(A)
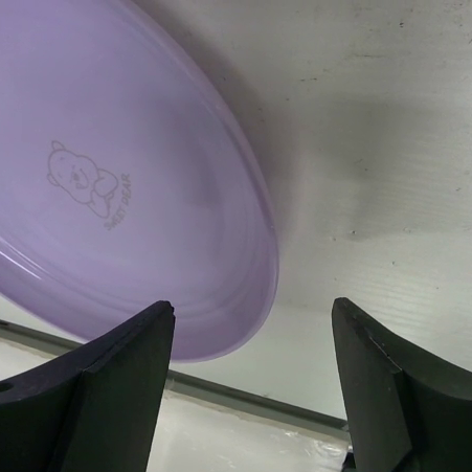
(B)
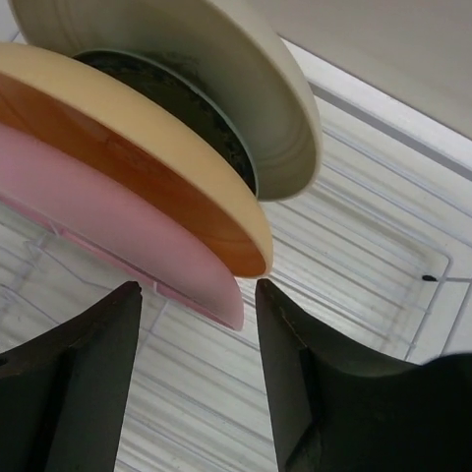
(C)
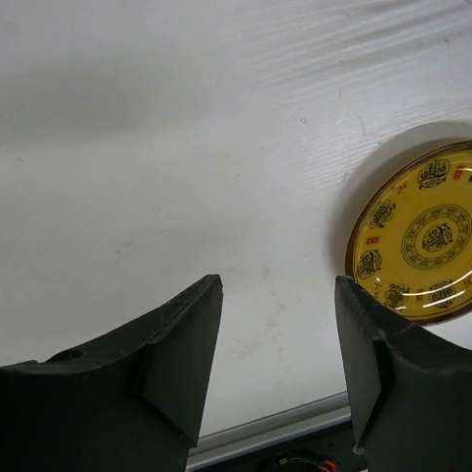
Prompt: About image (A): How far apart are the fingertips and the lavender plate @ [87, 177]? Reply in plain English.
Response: The gap is 99 mm.

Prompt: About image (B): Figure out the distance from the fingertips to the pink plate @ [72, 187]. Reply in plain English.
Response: About 58 mm straight-line.

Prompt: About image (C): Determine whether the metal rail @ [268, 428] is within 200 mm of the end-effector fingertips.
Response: no

